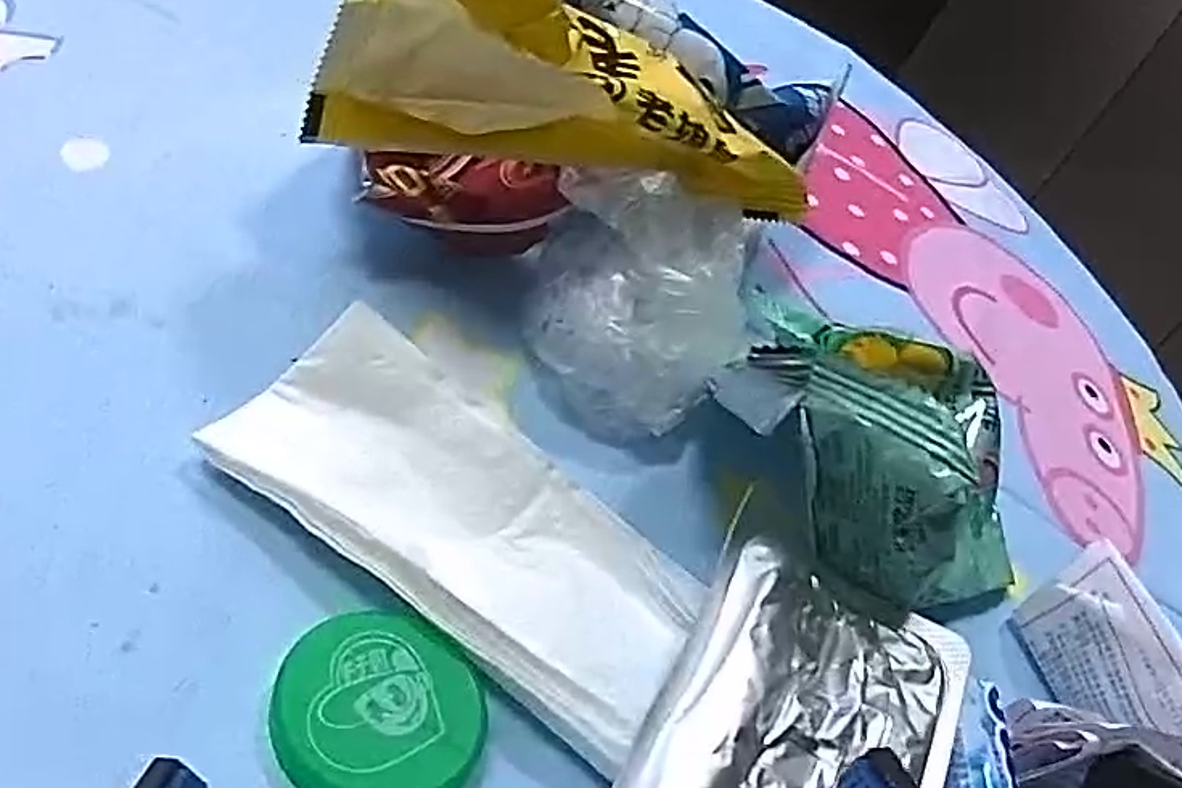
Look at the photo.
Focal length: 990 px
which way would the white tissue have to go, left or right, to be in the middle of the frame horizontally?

right

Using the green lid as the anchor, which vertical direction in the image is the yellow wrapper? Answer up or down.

up

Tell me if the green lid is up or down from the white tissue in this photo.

down

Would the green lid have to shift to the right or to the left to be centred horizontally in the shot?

right

